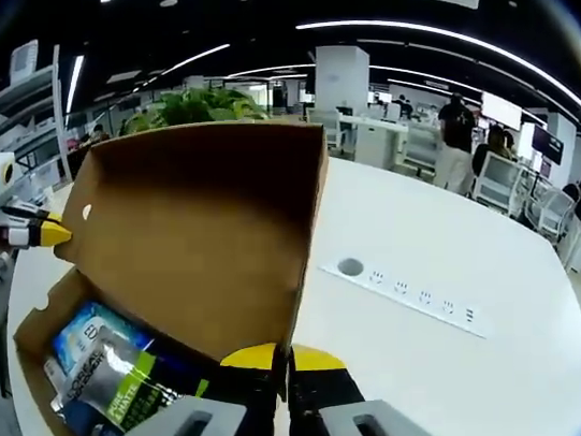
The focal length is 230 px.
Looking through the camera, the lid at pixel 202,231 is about 18cm away.
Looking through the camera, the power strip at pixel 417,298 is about 28cm away.
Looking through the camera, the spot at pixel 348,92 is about 458cm away.
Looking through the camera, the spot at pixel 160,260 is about 17cm away.
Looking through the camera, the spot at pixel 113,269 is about 18cm away.
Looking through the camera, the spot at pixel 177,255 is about 17cm away.
